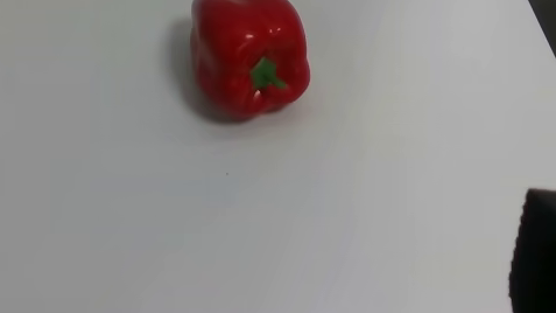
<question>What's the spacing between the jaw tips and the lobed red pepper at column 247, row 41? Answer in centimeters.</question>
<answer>29.9 centimeters</answer>
